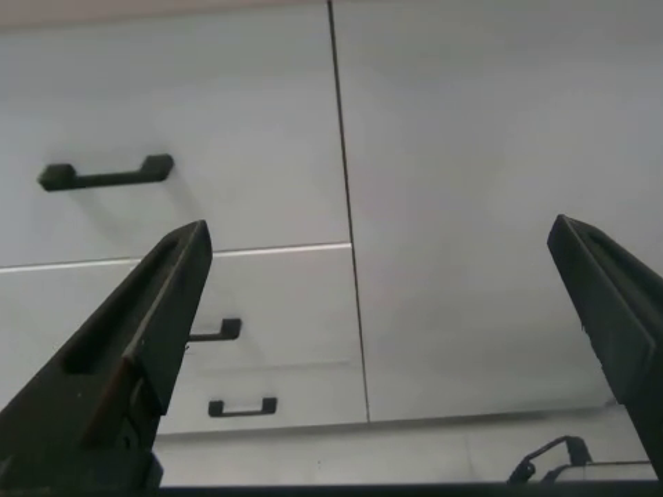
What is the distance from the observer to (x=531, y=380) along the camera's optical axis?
646 millimetres

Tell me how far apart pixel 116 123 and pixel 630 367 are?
0.343 metres

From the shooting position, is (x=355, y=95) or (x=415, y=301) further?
(x=415, y=301)

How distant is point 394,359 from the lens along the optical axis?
1.927 ft

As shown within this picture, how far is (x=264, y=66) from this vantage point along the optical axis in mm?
298

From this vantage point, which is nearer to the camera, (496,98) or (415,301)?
(496,98)

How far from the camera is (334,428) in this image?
0.823m

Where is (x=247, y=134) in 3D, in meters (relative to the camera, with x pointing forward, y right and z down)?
(0.337, -0.061, -0.085)

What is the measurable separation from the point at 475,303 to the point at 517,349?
135 millimetres

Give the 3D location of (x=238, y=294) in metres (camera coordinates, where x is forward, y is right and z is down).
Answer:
(0.476, -0.097, 0.048)

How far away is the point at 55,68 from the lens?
299mm

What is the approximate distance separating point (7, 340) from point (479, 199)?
0.548 metres

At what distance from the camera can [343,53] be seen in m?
0.292

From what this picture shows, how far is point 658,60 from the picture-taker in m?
0.299

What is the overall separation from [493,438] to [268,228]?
622mm

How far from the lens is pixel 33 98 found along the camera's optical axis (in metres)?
0.315

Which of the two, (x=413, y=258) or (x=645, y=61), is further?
(x=413, y=258)
